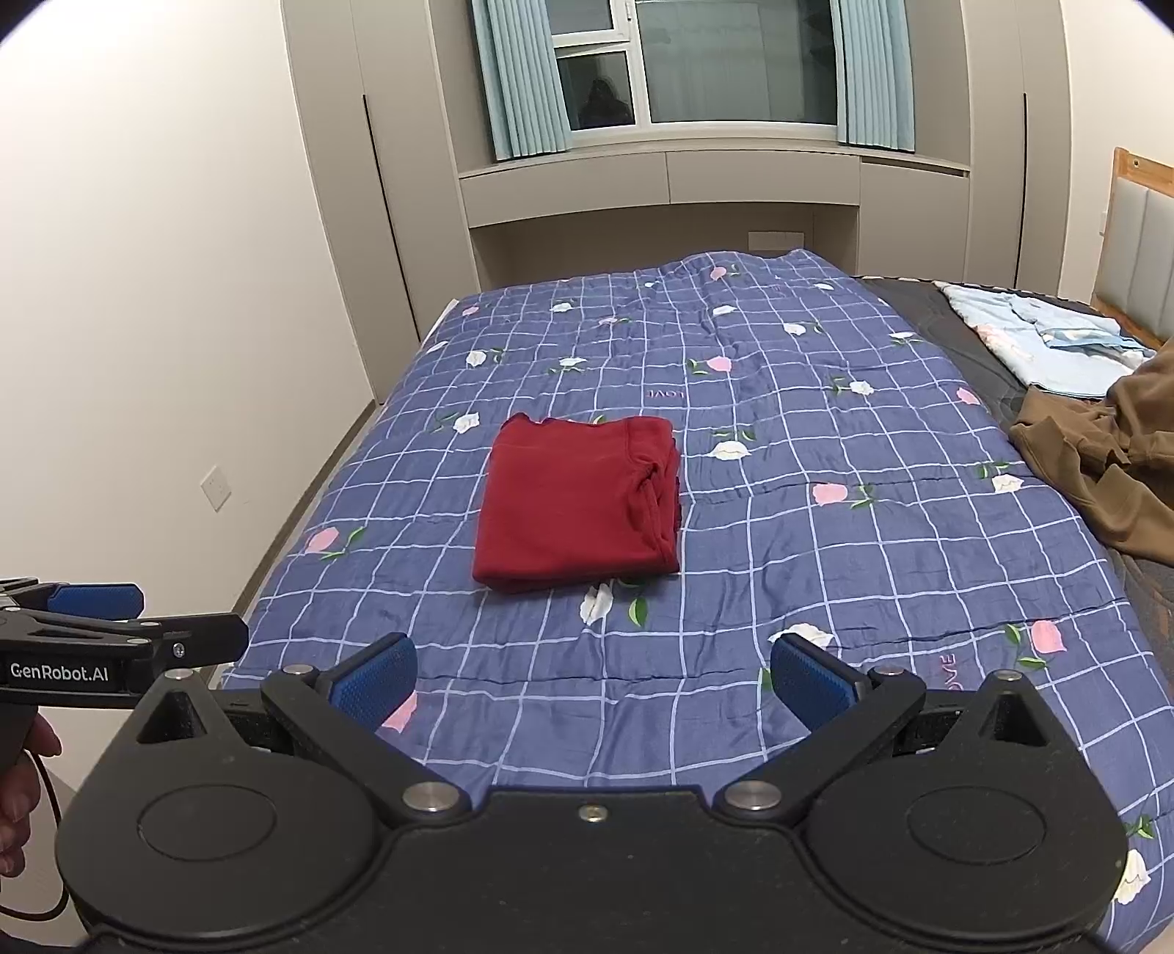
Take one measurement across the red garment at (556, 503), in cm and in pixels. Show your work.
Physical size ~ 19.4 cm
Opposite edges: (483, 502), (679, 505)
Size in the image = sqrt((679 - 483)**2 + (505 - 502)**2) = 196 px
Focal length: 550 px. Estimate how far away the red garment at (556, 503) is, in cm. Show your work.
Depth = focal length * physical size / size in the image = 550 * 19.4 / 196 = 54.4 cm
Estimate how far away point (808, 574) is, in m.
0.481
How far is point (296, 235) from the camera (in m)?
1.513
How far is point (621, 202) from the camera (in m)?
1.621
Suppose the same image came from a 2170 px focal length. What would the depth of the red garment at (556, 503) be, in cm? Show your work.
Depth = focal length * physical size / size in the image = 2170 * 19.4 / 196 = 214.8 cm
